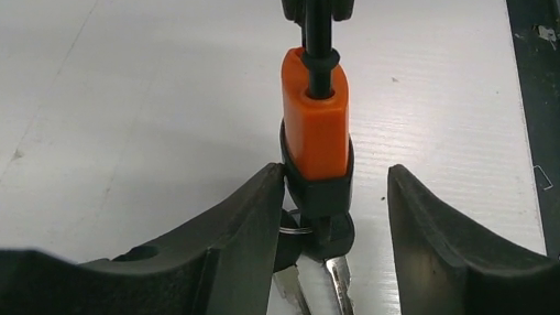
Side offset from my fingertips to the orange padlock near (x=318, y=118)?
Left by 0.4 cm
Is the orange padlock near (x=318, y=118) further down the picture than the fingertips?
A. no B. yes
A
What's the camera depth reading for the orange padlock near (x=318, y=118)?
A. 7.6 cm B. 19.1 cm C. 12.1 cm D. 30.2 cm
C
